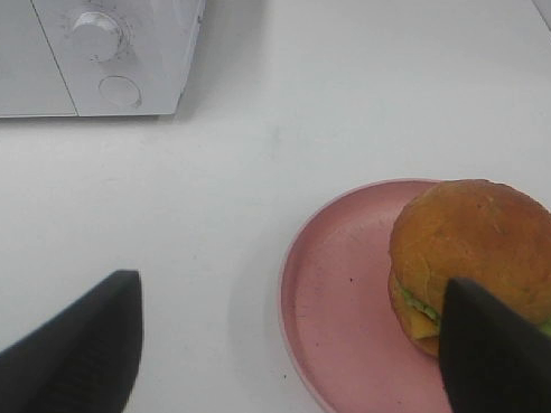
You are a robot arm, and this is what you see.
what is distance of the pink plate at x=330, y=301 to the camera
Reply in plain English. The pink plate at x=330, y=301 sits 39.8 cm from the camera.
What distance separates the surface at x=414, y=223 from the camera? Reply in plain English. Along the camera's viewing axis, the surface at x=414, y=223 is 32.1 cm out.
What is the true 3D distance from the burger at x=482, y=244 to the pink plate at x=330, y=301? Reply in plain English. Taking depth into account, the burger at x=482, y=244 and the pink plate at x=330, y=301 are 13.7 cm apart.
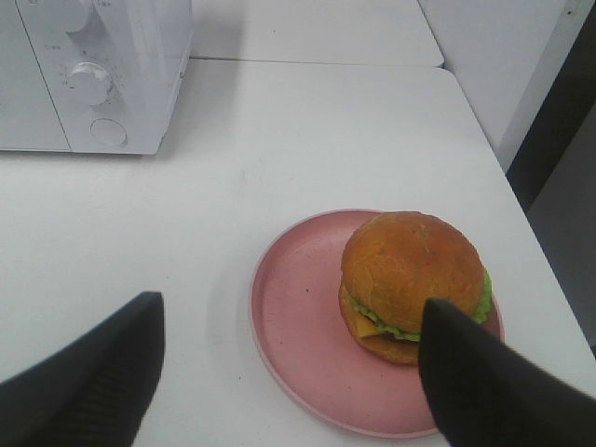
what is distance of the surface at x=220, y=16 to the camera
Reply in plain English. The surface at x=220, y=16 sits 78.8 cm from the camera.
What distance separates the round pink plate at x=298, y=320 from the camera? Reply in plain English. Along the camera's viewing axis, the round pink plate at x=298, y=320 is 38.6 cm out.
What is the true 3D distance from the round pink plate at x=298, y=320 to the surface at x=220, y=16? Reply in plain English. Taking depth into account, the round pink plate at x=298, y=320 and the surface at x=220, y=16 are 59.2 cm apart.
